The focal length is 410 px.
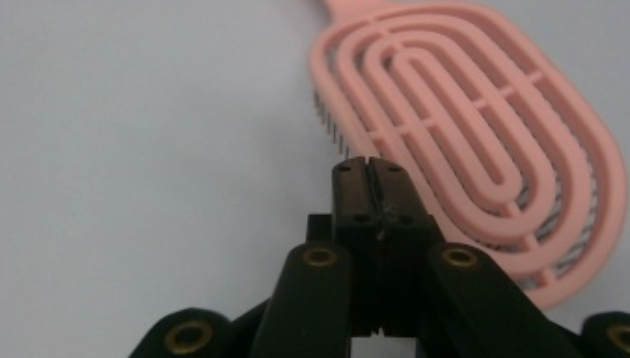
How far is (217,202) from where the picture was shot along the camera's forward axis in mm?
147

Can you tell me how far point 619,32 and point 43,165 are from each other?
254 mm

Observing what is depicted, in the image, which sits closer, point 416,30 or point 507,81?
point 507,81

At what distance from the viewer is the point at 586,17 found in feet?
0.613

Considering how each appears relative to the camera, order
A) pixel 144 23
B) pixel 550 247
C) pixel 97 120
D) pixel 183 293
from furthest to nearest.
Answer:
pixel 144 23 > pixel 97 120 > pixel 183 293 > pixel 550 247

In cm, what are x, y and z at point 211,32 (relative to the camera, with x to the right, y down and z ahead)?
(-4.7, -6.7, 18.5)

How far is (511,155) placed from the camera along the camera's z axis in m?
0.099

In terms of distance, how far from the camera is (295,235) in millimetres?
141

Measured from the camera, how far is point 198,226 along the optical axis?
14.3cm

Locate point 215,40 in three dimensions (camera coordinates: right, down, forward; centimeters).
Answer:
(-4.5, -6.3, 18.3)

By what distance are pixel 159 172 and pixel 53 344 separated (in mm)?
63

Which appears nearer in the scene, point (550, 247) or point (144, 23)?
point (550, 247)

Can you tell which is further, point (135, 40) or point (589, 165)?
point (135, 40)

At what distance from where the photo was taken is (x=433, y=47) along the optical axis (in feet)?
0.404

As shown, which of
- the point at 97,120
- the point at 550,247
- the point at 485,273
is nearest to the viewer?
the point at 485,273

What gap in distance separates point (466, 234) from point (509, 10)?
0.474 feet

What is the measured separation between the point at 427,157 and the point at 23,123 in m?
0.159

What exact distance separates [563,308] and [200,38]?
173mm

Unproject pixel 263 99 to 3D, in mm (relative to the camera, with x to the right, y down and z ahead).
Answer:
(-21, -33, 167)

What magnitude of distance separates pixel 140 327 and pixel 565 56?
0.200 meters

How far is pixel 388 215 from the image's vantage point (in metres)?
0.074

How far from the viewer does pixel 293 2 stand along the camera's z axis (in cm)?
19.3

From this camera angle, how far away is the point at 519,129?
0.099 meters
